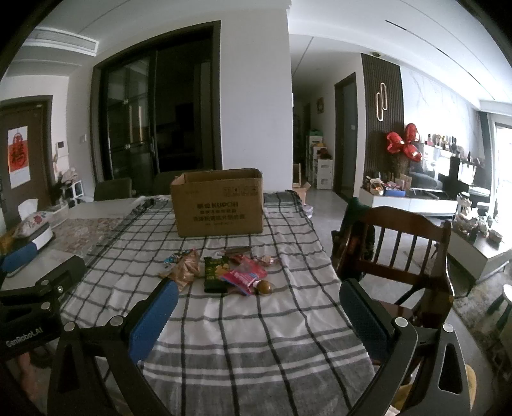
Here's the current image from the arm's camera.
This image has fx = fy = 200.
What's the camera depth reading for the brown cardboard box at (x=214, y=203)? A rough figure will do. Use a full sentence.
From the viewpoint of this photo, the brown cardboard box at (x=214, y=203) is 47 cm away.

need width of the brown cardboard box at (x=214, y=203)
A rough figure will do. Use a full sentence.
The width of the brown cardboard box at (x=214, y=203) is 23 cm.

